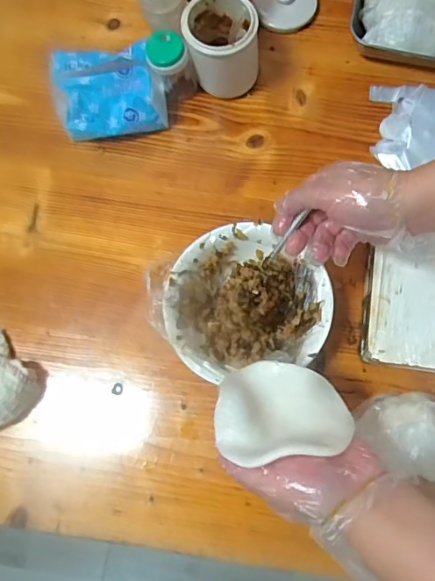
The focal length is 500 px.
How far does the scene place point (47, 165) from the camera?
642 millimetres

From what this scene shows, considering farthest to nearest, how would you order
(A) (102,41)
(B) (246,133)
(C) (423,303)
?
(A) (102,41), (B) (246,133), (C) (423,303)

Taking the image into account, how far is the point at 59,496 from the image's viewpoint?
55.5 centimetres

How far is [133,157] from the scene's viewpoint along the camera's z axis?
0.632m

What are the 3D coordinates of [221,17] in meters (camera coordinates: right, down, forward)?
(0.006, -0.334, 0.590)

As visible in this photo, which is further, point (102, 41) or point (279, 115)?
point (102, 41)

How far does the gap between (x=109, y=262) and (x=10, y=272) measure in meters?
0.115

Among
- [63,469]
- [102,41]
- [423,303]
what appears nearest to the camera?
[423,303]

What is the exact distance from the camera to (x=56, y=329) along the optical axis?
598 millimetres

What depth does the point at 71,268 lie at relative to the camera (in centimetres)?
61.2

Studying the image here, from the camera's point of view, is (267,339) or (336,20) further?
(336,20)

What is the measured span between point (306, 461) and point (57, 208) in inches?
16.71

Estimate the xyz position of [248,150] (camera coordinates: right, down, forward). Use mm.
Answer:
(41, -178, 616)

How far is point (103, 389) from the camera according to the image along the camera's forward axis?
575 millimetres

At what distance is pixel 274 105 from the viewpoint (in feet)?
2.049

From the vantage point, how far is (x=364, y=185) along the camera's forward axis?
1.308 feet

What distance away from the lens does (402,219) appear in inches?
15.63

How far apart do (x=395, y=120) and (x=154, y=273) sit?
34.7cm

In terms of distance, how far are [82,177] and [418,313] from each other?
16.95 inches

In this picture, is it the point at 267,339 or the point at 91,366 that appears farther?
the point at 91,366

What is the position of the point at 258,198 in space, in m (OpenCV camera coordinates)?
(0.052, -0.115, 0.602)

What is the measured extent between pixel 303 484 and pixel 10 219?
0.466 metres

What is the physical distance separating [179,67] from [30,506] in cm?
50.0
